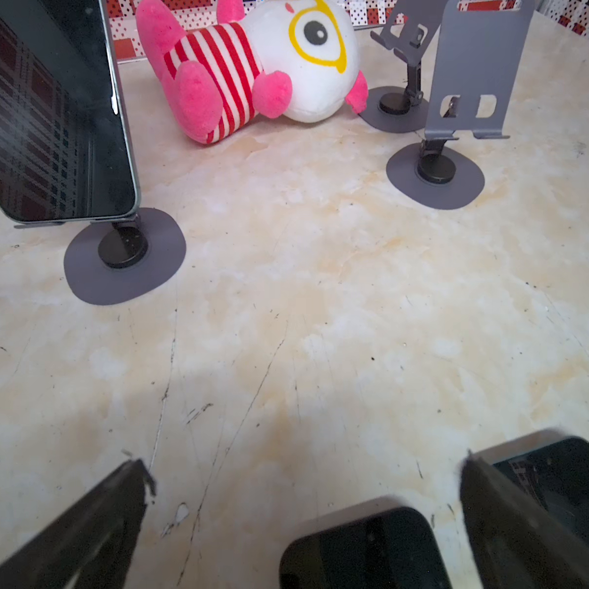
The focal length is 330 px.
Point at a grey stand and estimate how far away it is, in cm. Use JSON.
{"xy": [150, 260], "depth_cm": 24.1}
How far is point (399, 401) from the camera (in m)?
0.192
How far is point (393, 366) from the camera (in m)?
0.203
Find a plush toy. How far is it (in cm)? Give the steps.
Location: (274, 62)
Edges: (156, 75), (353, 34)
Span in pixels = sqrt((353 - 156)^2 + (75 - 34)^2) = 201 px
Physical span ≈ 17.6 cm
Depth = focal length * physical span / span in pixels = 330 * 17.6 / 201 = 28.9 cm
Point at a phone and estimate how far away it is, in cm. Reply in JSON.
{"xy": [29, 50], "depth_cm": 15.8}
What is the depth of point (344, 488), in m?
0.169
